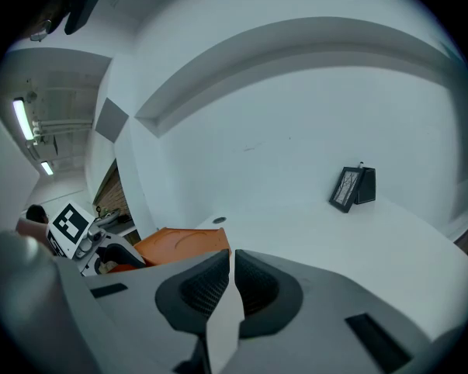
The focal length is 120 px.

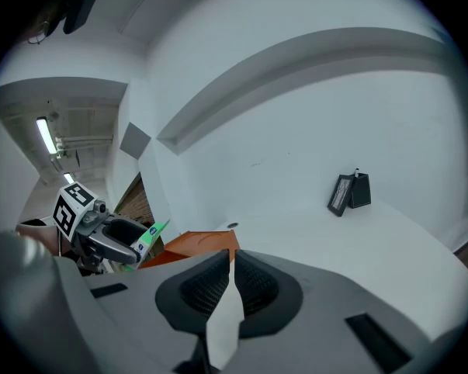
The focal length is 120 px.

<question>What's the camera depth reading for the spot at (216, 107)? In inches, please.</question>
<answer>approximately 28.5 in</answer>
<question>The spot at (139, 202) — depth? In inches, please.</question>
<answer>approximately 74.4 in</answer>
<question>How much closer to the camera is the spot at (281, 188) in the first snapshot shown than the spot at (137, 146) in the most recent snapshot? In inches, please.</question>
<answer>15.1 in</answer>
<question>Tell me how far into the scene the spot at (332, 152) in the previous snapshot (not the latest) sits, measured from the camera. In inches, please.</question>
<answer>approximately 16.5 in</answer>
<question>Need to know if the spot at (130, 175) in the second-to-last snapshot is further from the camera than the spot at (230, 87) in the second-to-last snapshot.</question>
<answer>yes</answer>
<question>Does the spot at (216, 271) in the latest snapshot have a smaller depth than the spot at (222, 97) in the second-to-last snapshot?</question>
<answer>yes</answer>
